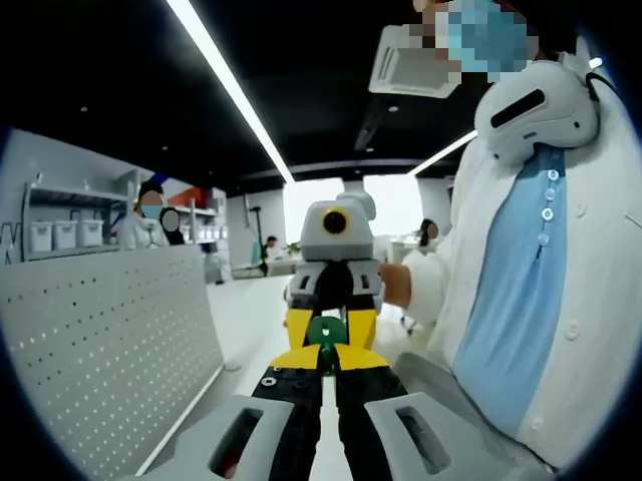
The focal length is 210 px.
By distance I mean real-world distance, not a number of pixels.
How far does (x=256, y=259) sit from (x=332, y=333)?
7.418 ft

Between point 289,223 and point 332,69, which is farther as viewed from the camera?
point 289,223

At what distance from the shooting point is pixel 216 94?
1.80 m

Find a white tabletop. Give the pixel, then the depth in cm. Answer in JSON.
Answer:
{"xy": [246, 321], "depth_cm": 88.3}

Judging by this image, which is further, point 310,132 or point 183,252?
point 310,132

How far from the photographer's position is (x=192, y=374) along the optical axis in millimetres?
361

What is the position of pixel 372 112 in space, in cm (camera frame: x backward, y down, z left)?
(-262.5, -193.7, -71.4)

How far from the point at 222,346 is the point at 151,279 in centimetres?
43.9

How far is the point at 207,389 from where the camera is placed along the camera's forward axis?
39.0 cm

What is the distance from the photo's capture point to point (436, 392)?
196 mm

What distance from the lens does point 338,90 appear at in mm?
2185

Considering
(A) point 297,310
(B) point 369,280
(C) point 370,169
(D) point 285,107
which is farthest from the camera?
(C) point 370,169

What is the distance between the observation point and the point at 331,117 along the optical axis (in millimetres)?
2879

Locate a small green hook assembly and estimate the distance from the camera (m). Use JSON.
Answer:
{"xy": [325, 330], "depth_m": 0.124}

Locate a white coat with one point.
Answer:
[594,291]

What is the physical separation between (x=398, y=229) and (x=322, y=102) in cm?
376.7

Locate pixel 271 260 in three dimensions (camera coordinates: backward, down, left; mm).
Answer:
(-3522, 252, 886)

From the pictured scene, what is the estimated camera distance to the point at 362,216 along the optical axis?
207 mm

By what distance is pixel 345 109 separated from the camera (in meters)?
2.67

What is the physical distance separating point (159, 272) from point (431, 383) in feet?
1.68

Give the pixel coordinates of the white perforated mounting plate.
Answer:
(110, 341)
